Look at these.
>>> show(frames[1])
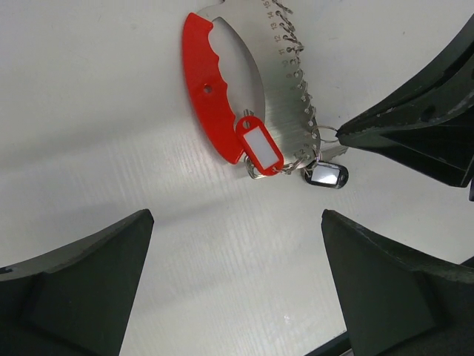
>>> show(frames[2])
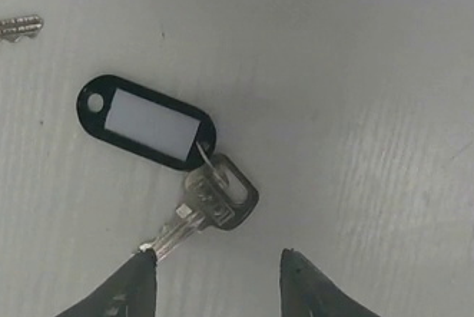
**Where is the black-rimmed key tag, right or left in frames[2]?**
Left

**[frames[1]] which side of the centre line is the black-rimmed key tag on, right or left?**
Right

